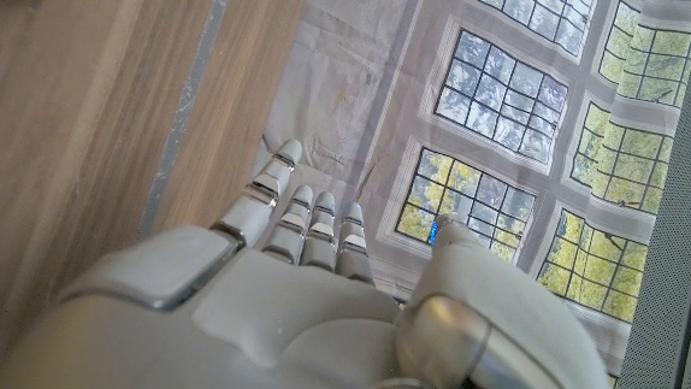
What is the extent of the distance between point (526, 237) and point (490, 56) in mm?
346

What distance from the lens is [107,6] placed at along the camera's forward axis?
132 millimetres

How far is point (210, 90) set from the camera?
0.252m

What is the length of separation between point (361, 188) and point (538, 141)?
1.250 ft

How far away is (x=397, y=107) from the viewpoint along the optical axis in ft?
1.689

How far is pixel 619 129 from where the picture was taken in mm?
618

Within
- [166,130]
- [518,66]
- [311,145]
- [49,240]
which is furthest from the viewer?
[518,66]

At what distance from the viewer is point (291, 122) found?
49.3 cm

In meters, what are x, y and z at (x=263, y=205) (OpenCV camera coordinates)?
(-0.036, 0.005, 0.117)

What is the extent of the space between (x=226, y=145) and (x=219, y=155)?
0.058 feet

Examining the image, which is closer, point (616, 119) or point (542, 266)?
point (542, 266)

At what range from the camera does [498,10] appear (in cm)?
54.5

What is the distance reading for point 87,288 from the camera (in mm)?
52

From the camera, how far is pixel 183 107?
0.216 m

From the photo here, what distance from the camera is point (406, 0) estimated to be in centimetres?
52.2

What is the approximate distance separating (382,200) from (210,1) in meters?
0.372

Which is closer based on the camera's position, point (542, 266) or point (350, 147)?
point (350, 147)

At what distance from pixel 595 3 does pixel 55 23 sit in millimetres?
878

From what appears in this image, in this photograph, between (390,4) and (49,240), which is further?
(390,4)

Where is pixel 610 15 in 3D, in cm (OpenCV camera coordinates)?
(58.5, -36.5, 60.7)

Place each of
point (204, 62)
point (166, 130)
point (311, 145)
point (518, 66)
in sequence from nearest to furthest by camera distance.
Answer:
point (166, 130) → point (204, 62) → point (311, 145) → point (518, 66)

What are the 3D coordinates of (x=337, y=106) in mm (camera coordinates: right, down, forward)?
(-15, -151, 504)

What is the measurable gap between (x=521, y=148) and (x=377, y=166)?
30.4 centimetres
